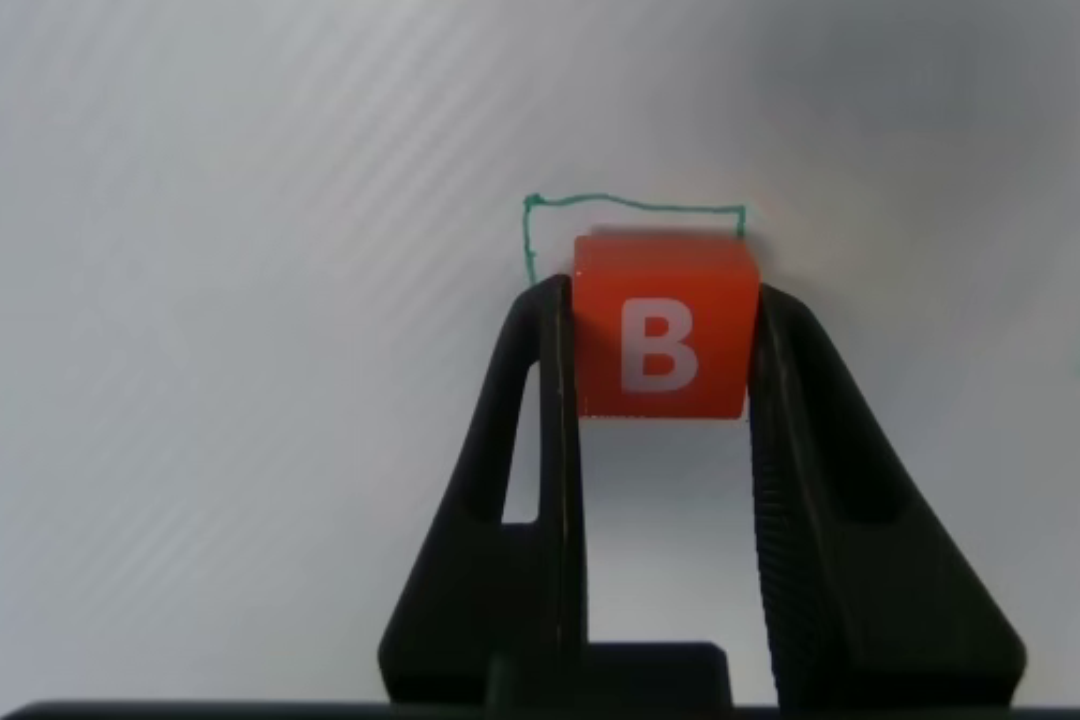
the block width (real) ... 1 inch.
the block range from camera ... 4 inches.
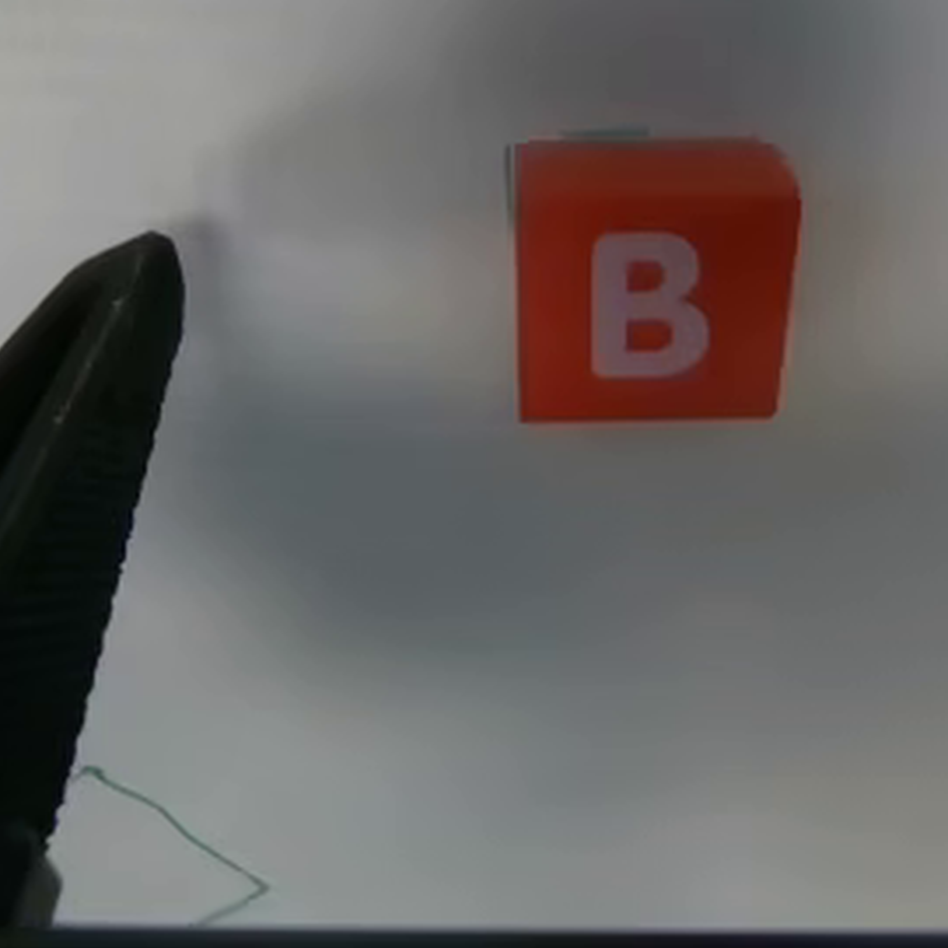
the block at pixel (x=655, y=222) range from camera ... 5 inches.
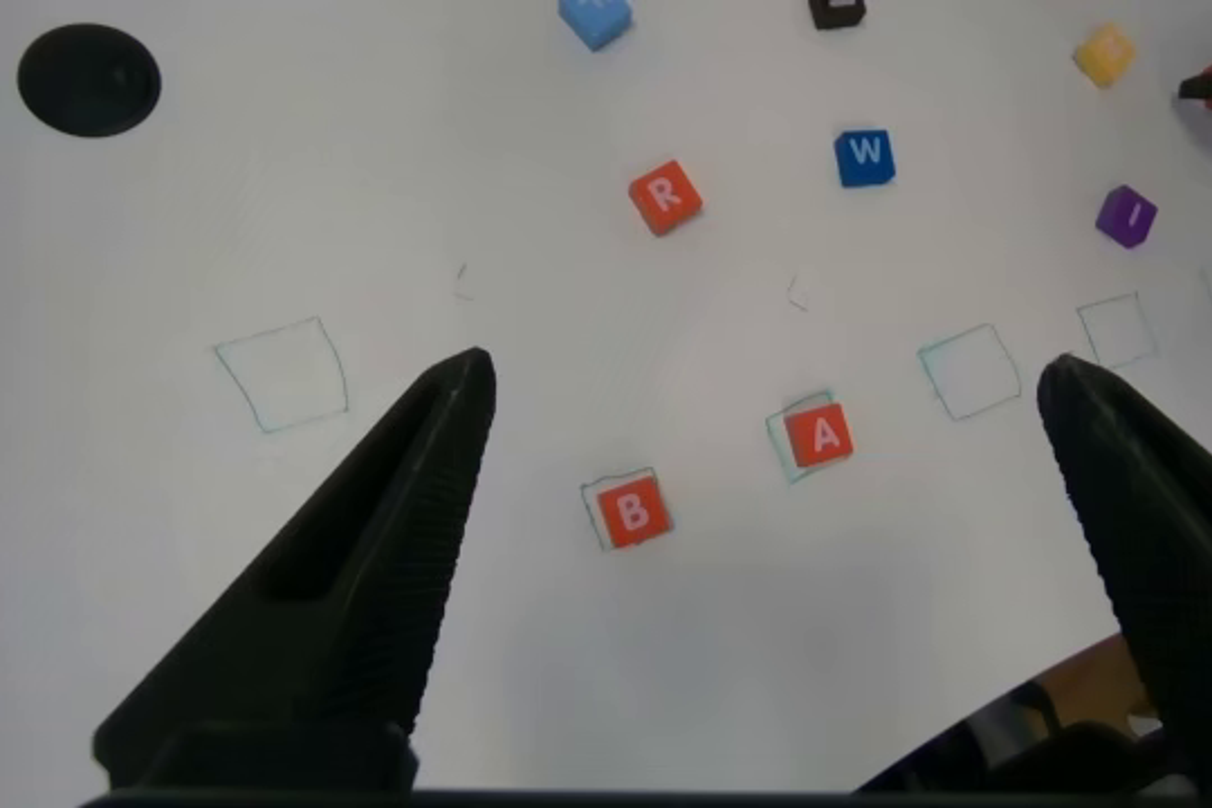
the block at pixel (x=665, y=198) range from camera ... 16 inches.
